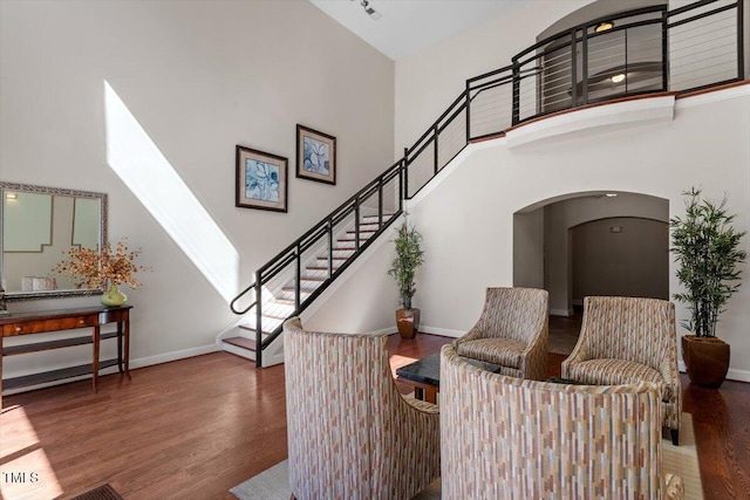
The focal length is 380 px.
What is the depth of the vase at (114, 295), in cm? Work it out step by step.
Endpoints: (101, 297), (127, 297)
Actual size ≈ 26.6 cm
Size in the image = 127 - 101 = 26 px
Distance from the camera = focal length · actual size / size in the image = 380 · 26.6 / 26 = 388.8 cm
